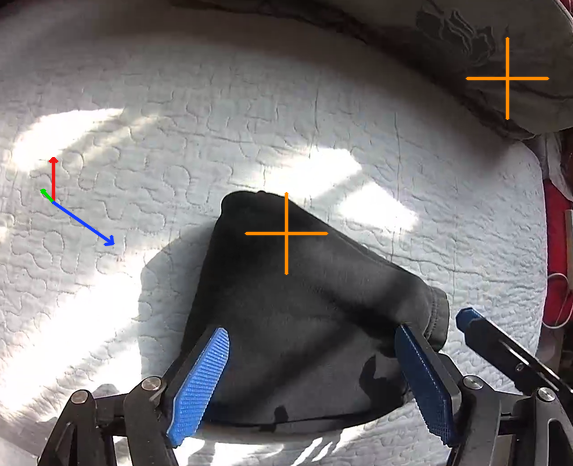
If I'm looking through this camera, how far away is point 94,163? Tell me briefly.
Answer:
Maybe 222 millimetres.
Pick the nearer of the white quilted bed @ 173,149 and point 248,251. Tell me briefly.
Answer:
Pretty sure it's point 248,251.
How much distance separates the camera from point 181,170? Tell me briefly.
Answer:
The camera is 257 millimetres from point 181,170.
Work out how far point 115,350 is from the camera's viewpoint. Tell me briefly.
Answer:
214 millimetres, roughly.
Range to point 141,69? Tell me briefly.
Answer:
Around 248 millimetres.
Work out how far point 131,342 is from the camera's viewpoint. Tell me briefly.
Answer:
Maybe 218 millimetres.
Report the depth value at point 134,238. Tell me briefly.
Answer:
About 233 millimetres from the camera.
